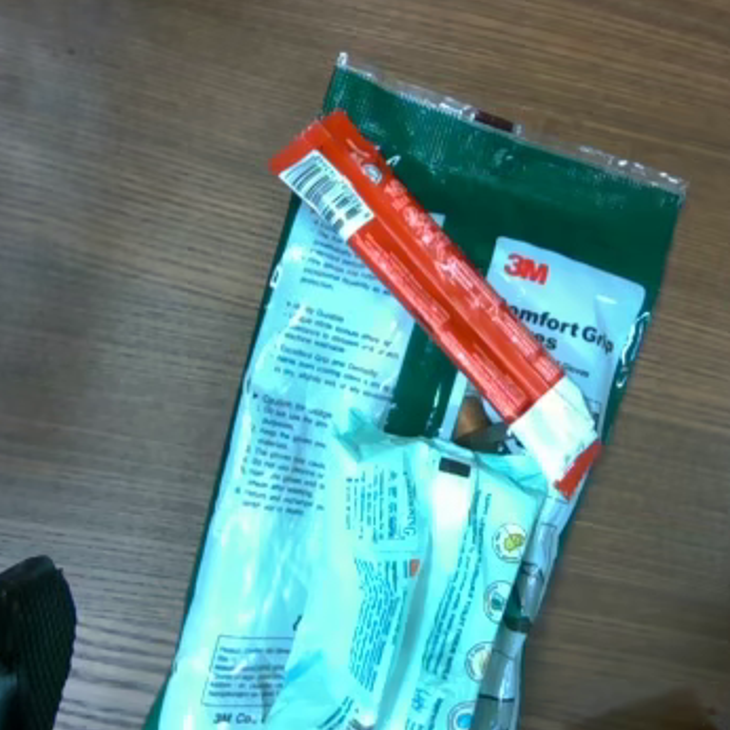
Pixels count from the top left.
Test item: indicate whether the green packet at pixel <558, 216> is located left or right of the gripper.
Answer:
Right
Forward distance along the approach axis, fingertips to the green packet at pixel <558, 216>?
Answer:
About 183 millimetres
